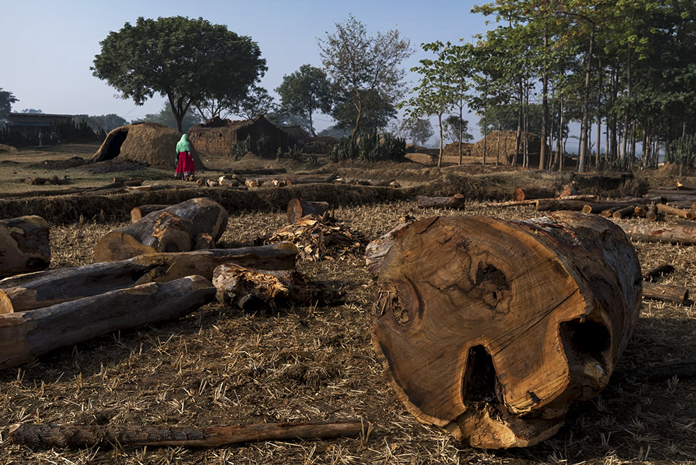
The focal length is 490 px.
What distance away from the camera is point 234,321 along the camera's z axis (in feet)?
13.2

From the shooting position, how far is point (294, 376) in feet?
9.97

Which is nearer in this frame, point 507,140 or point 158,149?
point 158,149

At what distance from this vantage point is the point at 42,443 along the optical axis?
2.32m

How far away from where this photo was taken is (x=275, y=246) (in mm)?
5434

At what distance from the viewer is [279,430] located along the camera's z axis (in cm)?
241

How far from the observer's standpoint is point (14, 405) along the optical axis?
2.71 meters

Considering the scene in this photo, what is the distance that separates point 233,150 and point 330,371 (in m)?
27.0

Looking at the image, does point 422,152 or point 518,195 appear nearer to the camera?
point 518,195

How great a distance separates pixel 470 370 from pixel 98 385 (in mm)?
2204

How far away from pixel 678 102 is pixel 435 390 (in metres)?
34.3

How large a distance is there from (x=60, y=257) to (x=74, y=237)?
4.35 feet

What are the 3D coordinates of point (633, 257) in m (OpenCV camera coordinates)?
(1.94, 0.17, 3.31)

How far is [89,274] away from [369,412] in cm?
276

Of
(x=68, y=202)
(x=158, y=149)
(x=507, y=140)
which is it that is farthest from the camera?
(x=507, y=140)

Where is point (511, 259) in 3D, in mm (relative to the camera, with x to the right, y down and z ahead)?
(753, 124, 2242)

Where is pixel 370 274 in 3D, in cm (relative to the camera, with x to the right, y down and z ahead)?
(26, 48, 557)

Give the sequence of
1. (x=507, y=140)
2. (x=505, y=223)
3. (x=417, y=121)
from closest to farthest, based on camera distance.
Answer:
(x=505, y=223) → (x=507, y=140) → (x=417, y=121)

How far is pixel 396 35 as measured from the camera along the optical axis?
3453cm

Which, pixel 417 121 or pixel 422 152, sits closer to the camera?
pixel 422 152

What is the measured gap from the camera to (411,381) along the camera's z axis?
98.5 inches

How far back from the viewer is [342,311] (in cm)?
438

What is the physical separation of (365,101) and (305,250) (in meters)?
33.2
